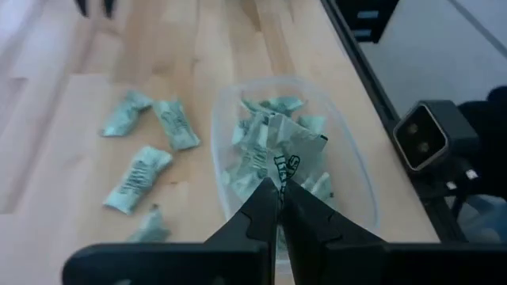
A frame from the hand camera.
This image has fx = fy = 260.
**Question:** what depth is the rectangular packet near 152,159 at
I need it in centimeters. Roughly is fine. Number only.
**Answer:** 22

